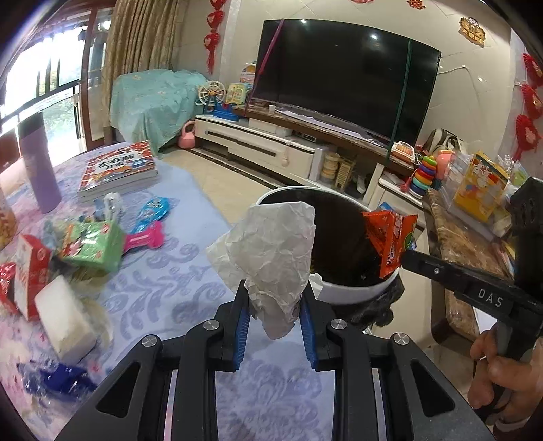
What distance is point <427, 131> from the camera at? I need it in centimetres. About 103.8 centimeters.
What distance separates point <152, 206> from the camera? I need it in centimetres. Roughly 28.4 centimeters from the viewpoint.
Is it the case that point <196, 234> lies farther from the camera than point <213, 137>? Nope.
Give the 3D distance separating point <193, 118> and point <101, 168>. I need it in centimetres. My estimate is 167.1 centimeters.
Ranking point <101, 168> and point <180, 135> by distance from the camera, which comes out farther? Point <180, 135> is farther.
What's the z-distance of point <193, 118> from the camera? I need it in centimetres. 165.7 centimeters or so.
